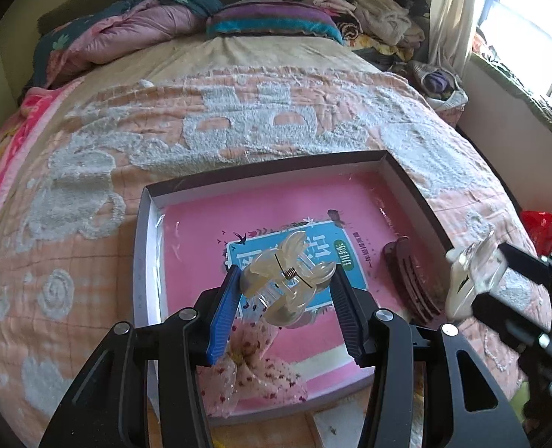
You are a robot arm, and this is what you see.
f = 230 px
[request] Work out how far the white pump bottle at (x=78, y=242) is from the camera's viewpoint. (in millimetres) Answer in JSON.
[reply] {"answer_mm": null}
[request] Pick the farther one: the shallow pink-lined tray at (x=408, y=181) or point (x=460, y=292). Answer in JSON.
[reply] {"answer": "shallow pink-lined tray at (x=408, y=181)"}
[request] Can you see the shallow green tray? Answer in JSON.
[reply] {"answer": false}
